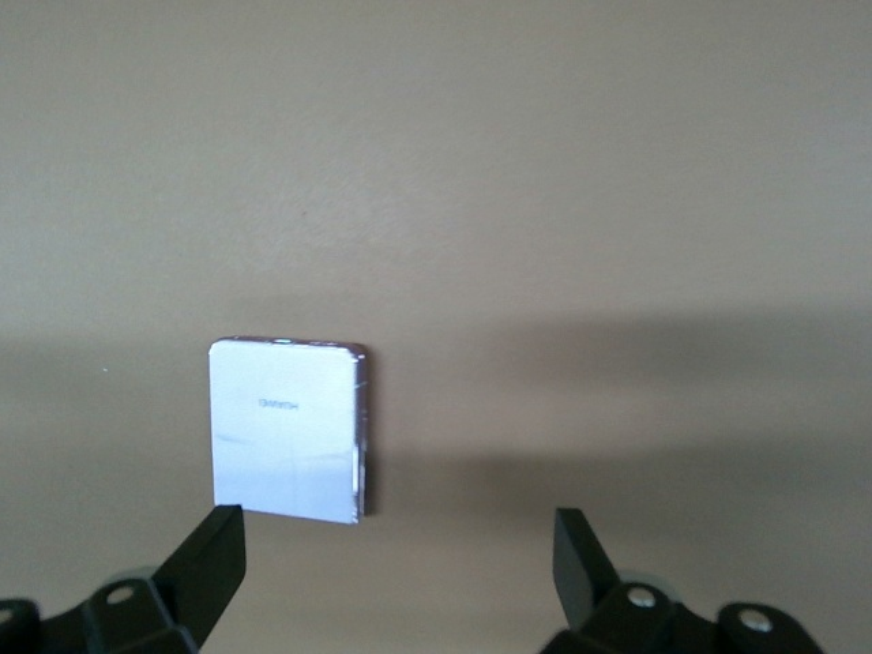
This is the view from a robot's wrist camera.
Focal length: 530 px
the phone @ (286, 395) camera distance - 0.241 m
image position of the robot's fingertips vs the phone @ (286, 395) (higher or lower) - lower
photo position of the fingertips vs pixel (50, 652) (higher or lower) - higher
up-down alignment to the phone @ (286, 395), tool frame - 0.020 m up
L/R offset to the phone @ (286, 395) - 0.058 m to the left
